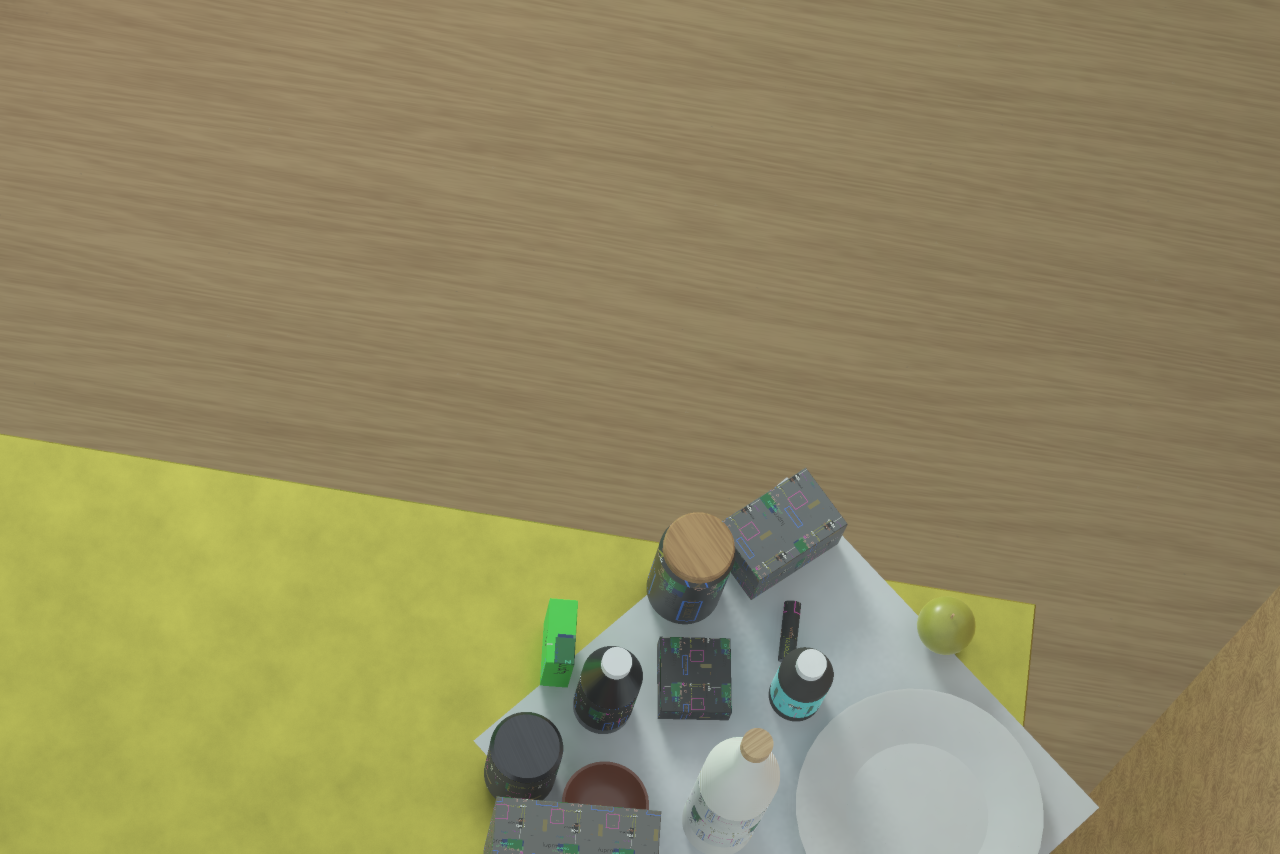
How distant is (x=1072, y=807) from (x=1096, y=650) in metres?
1.069

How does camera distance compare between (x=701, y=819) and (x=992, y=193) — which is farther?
(x=992, y=193)

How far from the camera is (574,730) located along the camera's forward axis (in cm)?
342.9

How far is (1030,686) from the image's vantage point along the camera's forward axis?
447.7 cm

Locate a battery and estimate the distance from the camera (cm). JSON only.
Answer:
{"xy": [789, 628], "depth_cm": 347.3}

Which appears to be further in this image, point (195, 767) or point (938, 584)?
point (938, 584)

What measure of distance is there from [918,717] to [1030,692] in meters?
1.044

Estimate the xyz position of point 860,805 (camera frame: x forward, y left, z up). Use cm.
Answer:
(342.7, -22.9, -39.4)

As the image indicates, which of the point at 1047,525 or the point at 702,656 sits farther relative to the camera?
the point at 1047,525

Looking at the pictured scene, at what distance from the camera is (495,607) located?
3.468 m

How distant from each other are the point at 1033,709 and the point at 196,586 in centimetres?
144.5

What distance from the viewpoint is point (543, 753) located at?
3.303 m

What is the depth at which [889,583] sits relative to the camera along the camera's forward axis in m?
3.523

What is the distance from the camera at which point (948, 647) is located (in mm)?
3460

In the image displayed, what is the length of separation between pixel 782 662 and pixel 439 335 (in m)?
1.308

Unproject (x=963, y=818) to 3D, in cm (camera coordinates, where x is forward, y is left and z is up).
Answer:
(343.4, -33.7, -40.8)

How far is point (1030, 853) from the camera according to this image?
3412 millimetres

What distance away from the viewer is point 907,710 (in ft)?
11.348
